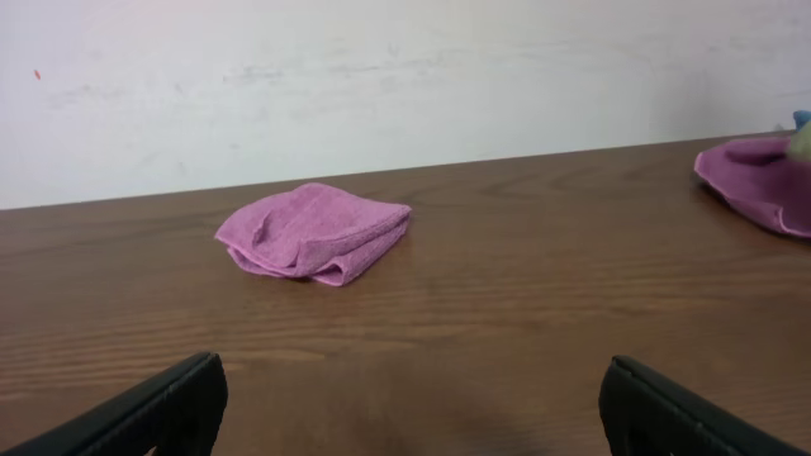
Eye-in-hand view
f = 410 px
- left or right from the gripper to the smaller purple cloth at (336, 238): Left
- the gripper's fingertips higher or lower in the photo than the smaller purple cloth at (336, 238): Lower
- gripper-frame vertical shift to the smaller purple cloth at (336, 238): Down by 0.111 m
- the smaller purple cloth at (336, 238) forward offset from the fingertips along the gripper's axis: 0.282 m
